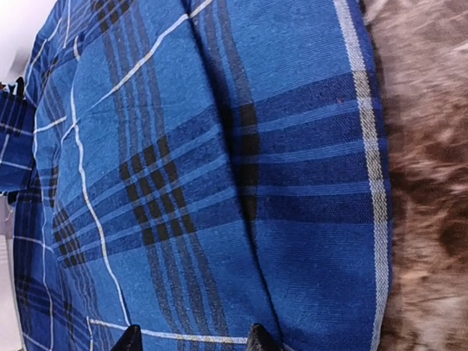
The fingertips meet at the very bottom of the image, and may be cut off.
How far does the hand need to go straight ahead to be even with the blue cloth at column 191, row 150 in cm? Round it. 4 centimetres
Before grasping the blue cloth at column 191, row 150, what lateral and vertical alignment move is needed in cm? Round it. left: 0 centimetres and up: 5 centimetres
